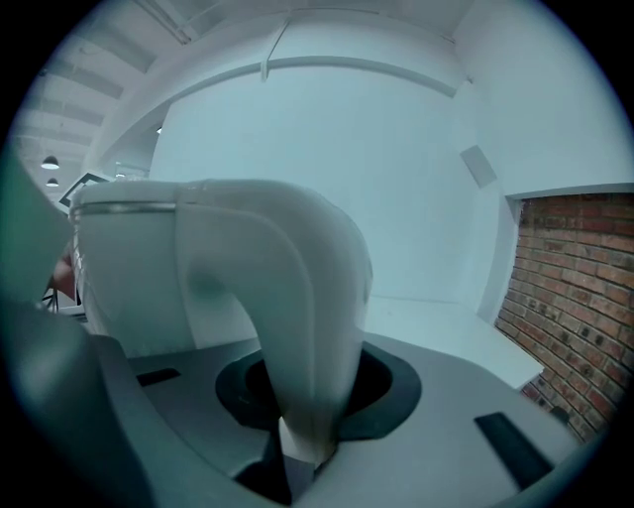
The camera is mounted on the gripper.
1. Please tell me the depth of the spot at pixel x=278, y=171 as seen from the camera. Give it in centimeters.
66.6cm
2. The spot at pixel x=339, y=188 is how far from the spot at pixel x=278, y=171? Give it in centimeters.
30.9cm
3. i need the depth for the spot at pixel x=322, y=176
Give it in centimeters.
65.7cm
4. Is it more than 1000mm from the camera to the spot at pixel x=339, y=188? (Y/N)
N
